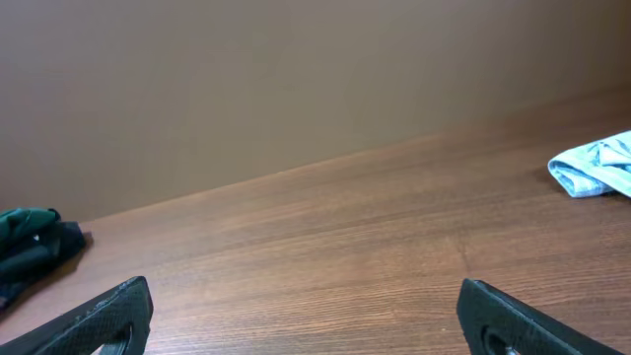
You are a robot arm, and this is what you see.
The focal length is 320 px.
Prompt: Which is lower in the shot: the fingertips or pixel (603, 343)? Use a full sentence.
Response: In the shot, pixel (603, 343) appears lower than the fingertips.

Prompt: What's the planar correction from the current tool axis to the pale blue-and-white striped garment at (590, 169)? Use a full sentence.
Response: The in-plane displacement from the gripper axis to the pale blue-and-white striped garment at (590, 169) amounts to 11.6 inches right and 2.4 inches down.

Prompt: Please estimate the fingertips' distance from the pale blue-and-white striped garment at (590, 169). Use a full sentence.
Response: From the end effector fingertips to the pale blue-and-white striped garment at (590, 169) it is 15.1 inches.

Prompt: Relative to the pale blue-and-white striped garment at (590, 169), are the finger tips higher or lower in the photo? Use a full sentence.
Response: In the photo, the finger tips appear lower than the pale blue-and-white striped garment at (590, 169).

